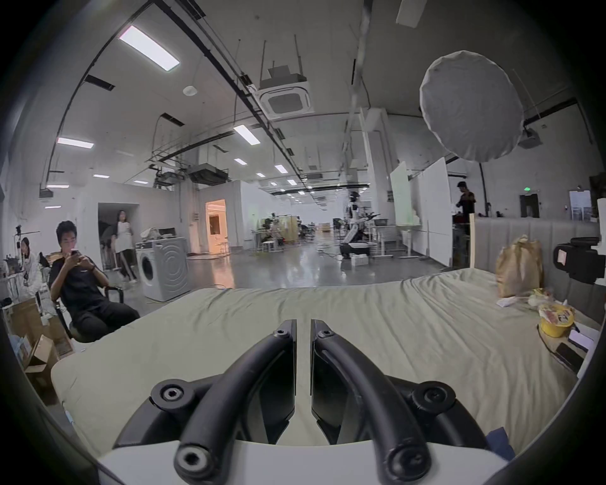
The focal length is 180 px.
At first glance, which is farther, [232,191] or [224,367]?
[232,191]

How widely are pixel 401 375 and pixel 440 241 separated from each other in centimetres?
309.5

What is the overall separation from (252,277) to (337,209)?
195.73 inches

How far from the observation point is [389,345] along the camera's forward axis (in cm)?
43.7

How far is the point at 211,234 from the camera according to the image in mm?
7083

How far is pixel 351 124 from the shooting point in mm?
5234

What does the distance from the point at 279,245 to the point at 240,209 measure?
2147 millimetres

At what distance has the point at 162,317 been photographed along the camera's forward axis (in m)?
0.645

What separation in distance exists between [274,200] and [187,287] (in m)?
6.082

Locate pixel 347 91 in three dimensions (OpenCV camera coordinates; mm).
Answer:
(1299, -4502, 3962)

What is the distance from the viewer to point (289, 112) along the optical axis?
3.116m

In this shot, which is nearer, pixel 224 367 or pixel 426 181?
pixel 224 367

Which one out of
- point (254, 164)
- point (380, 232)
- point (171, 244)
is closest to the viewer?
point (171, 244)

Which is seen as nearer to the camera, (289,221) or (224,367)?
(224,367)

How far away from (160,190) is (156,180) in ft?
1.611

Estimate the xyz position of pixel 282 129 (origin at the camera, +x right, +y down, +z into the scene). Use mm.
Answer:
(-826, -4534, 6248)

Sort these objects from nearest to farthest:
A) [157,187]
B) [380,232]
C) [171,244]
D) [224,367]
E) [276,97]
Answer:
[224,367], [171,244], [276,97], [380,232], [157,187]

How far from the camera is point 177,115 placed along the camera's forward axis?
3.950 m

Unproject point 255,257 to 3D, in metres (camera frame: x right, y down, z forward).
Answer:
(-1.487, 0.437, 5.457)

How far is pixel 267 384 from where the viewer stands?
0.063 m

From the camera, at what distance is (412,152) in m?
5.888

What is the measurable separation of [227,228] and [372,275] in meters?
6.178

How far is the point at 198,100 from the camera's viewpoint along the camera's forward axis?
3574 millimetres
